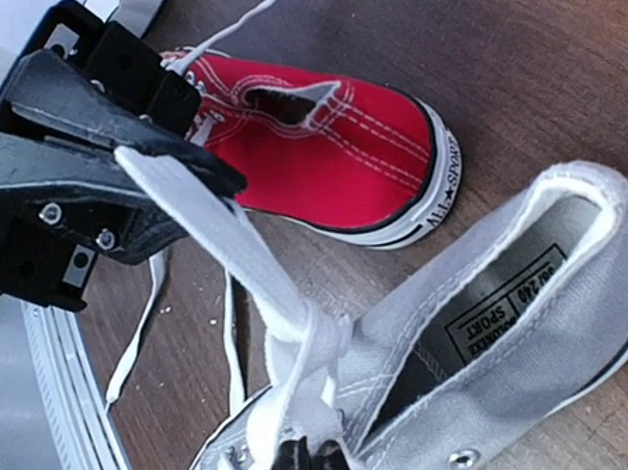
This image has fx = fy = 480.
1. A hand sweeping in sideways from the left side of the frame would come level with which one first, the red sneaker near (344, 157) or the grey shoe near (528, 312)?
the red sneaker
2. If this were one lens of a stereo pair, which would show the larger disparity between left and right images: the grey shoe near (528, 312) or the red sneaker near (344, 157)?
the grey shoe
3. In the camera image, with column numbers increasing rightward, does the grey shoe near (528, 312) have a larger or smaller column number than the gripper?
larger
